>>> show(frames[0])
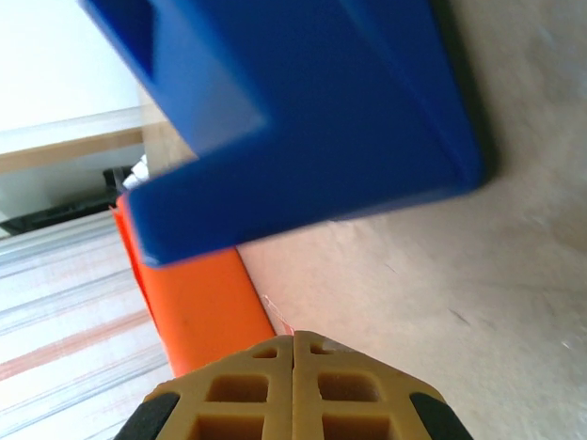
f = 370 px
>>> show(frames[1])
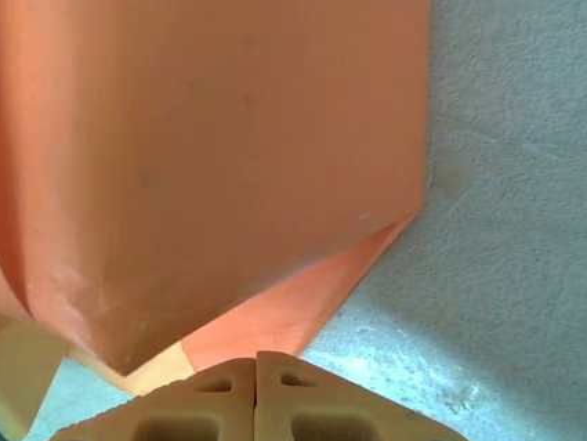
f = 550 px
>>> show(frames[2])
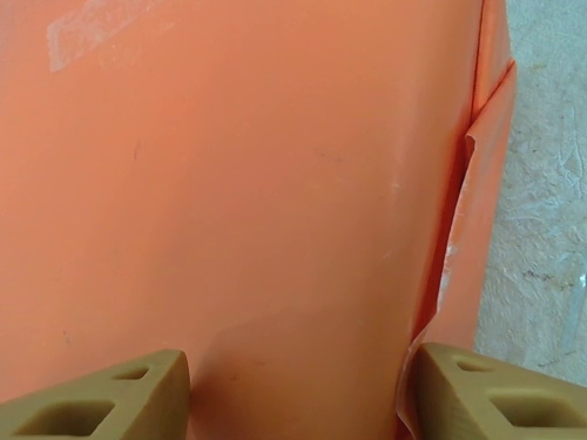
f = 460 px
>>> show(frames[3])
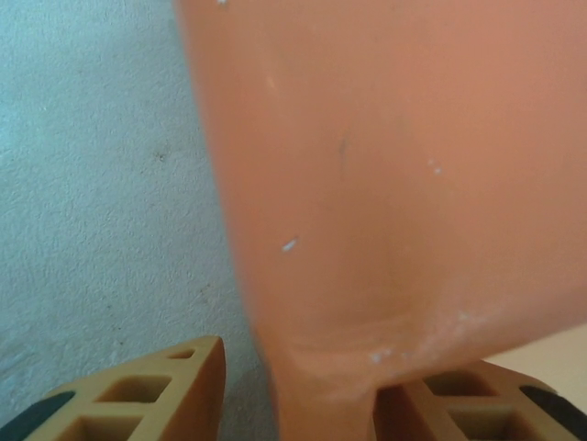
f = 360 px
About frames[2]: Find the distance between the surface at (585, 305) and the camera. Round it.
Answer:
0.12 meters
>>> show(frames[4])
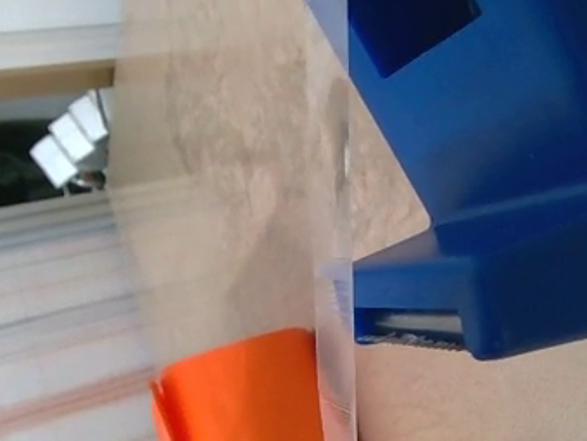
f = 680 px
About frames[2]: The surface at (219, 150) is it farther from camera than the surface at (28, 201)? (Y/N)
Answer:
N
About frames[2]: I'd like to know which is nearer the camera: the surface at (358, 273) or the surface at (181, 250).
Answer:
the surface at (358, 273)
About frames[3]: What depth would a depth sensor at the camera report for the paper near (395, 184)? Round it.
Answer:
0.11 meters
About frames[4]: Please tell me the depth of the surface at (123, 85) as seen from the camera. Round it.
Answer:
0.67 meters
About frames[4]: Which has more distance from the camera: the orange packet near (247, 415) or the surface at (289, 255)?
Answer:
the surface at (289, 255)
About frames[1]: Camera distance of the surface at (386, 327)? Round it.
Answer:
0.11 meters
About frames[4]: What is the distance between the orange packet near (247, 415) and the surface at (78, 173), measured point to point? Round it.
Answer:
2.76 meters
